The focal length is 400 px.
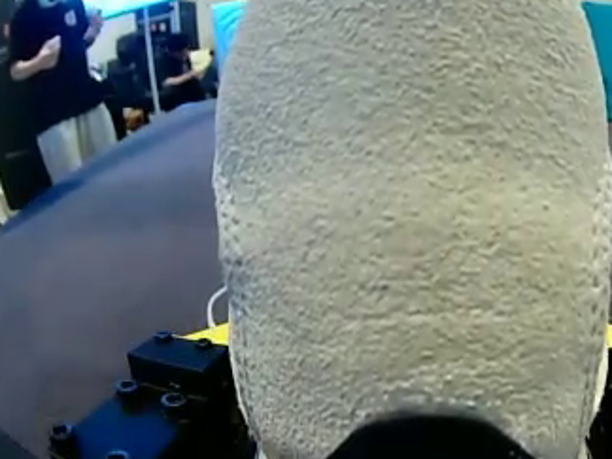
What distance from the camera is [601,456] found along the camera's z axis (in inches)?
2.36

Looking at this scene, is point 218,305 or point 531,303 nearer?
point 531,303

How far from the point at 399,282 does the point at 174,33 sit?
4435mm

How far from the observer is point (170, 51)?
3.411 metres

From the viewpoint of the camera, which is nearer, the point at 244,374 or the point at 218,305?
the point at 244,374

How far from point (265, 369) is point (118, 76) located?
370.9 centimetres

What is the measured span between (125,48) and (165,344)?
4.055 meters

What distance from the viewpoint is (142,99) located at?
316.5 centimetres

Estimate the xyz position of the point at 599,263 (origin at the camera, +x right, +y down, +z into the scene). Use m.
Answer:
(0.043, 0.007, 0.048)

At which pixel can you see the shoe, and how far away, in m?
(414, 182), 0.051 m

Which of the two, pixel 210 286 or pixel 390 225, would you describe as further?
pixel 210 286

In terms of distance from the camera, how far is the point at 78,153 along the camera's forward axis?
1.581 meters

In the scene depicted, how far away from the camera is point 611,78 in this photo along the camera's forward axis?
313 mm

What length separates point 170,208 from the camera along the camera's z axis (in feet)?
1.006

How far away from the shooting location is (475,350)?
50 mm

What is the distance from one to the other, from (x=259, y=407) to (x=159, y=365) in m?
0.029

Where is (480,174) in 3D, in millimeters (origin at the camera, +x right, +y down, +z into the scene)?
(23, -7, 49)

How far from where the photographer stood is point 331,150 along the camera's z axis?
0.181 feet
